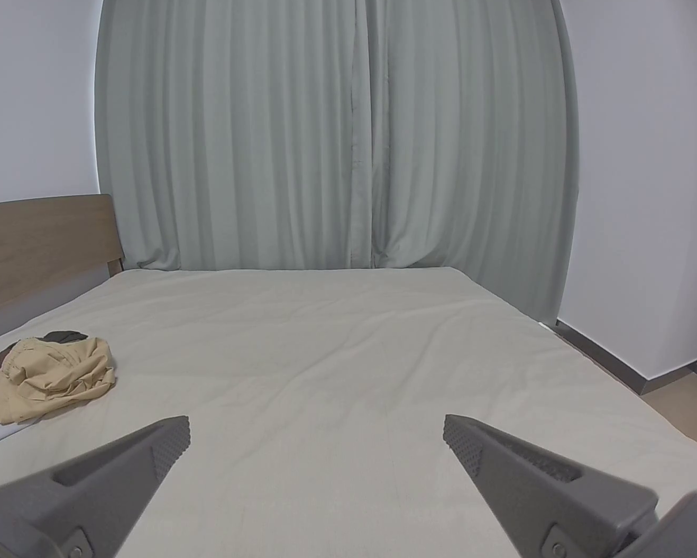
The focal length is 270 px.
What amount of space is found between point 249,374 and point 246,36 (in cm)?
155.9

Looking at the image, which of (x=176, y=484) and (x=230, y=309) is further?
(x=230, y=309)

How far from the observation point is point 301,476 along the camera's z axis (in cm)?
33.6

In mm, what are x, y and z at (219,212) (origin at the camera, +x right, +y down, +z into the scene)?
(-682, -359, 1338)

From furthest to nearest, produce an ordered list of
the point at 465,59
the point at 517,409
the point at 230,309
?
1. the point at 465,59
2. the point at 230,309
3. the point at 517,409

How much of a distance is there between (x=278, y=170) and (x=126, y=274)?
1.046 m

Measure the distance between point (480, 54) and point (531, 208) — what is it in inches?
35.19

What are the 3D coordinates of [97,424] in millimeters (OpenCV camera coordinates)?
(-470, 280, 349)

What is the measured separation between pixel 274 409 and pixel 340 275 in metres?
0.913

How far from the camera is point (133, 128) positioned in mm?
1107

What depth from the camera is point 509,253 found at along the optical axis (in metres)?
1.496

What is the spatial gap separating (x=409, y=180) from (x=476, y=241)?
0.521 metres

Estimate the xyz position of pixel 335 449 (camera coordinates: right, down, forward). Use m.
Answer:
(-0.016, 0.268, 0.387)

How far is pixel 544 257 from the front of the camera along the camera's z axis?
1500mm

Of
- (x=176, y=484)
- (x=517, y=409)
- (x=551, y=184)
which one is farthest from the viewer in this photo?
(x=551, y=184)

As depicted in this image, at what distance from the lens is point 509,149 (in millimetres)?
1321

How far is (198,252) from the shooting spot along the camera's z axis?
1417 millimetres

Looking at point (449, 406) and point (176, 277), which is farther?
point (176, 277)

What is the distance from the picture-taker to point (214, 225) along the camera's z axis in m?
1.348

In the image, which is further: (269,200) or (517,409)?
(269,200)

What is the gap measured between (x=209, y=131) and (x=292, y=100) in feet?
1.484

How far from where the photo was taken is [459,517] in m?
0.276

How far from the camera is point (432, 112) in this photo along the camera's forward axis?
1.255 meters
